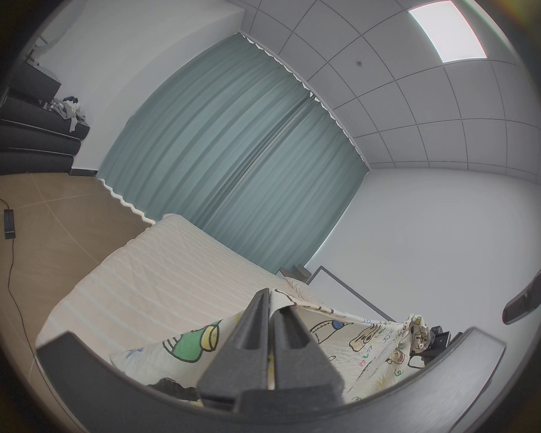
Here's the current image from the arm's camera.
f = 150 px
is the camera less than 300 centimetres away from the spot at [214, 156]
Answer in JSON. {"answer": true}
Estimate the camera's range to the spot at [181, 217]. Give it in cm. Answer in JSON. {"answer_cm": 132.7}
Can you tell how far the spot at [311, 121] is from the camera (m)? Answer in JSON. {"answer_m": 1.914}
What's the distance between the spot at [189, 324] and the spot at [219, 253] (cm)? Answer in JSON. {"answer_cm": 86.9}
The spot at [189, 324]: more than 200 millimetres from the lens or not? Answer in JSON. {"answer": true}
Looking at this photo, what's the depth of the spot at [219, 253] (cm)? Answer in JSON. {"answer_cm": 127.3}
